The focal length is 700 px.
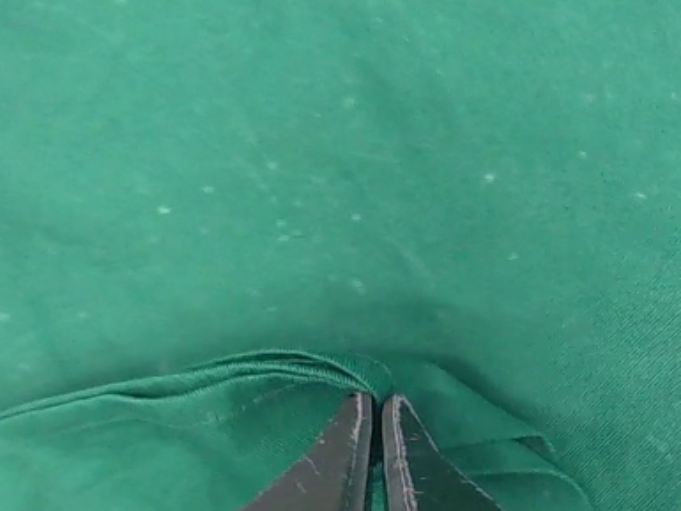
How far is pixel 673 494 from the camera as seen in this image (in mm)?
155

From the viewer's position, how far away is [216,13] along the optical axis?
0.612ft

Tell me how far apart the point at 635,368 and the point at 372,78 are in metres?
0.09

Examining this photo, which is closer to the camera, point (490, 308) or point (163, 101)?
point (490, 308)

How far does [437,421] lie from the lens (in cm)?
16.3

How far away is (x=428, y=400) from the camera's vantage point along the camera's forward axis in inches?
6.49

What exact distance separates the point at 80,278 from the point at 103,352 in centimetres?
2.1

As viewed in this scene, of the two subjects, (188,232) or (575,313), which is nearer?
(575,313)

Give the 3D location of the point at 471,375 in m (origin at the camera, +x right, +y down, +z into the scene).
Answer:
(0.032, 0.030, 0.168)

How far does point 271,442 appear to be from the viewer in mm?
180

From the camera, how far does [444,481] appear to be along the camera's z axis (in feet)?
0.30

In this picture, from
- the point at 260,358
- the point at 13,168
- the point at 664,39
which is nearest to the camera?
the point at 664,39

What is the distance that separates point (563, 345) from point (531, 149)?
47 mm

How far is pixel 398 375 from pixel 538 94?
74mm

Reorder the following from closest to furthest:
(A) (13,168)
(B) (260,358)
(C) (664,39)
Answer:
(C) (664,39) → (B) (260,358) → (A) (13,168)

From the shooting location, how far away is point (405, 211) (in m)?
0.17

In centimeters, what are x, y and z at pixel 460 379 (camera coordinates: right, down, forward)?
(3.0, 3.1, 16.8)

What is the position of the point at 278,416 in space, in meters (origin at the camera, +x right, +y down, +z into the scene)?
(-0.016, 0.042, 0.180)

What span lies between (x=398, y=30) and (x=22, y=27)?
0.345 ft

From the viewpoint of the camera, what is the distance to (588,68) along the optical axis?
0.16m

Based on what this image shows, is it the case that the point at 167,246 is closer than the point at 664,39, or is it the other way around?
the point at 664,39

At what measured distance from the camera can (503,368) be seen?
0.545 feet

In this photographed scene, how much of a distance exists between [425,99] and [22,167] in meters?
0.11
